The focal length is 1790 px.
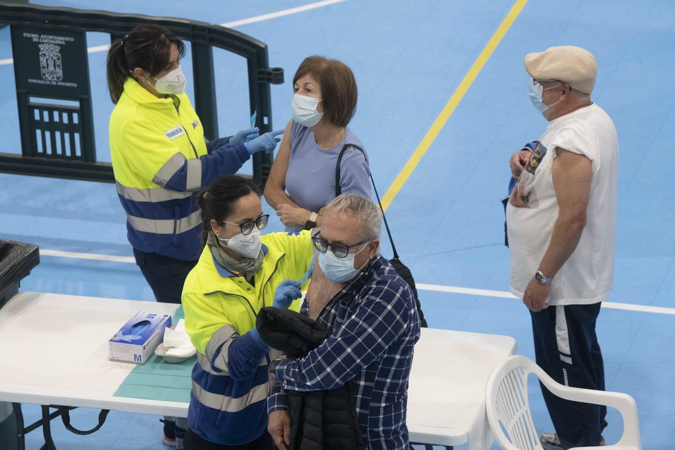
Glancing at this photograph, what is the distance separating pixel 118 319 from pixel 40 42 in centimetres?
534

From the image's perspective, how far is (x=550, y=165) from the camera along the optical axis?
309 inches

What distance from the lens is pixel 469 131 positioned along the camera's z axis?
1625 cm

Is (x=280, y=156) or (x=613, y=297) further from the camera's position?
(x=613, y=297)

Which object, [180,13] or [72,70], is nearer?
[72,70]

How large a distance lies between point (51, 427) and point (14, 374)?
212 centimetres

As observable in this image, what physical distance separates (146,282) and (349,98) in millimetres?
4889

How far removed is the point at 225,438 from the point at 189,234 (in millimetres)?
2470

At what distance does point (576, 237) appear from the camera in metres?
7.81

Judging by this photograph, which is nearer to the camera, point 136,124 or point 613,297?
point 136,124

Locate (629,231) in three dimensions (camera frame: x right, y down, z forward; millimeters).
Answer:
(2189, 50, 13398)

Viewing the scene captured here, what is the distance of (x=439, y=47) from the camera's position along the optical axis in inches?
739

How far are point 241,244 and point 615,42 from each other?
12.4 meters

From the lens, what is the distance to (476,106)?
16.9 metres

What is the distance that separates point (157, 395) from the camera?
24.7 feet

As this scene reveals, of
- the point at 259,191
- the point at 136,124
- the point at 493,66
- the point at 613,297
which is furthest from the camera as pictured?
the point at 493,66

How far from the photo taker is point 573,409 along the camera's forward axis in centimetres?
852

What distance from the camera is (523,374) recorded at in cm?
771

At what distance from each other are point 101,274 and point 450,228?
2.71 metres

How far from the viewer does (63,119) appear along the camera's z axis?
14180 mm

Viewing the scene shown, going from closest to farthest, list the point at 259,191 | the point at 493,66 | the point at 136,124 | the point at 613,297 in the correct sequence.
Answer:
the point at 259,191 < the point at 136,124 < the point at 613,297 < the point at 493,66

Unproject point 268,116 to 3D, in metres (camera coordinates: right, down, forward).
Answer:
(-0.50, -0.80, 13.09)

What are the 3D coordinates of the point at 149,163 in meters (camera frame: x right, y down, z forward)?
(-0.92, -0.30, 8.73)
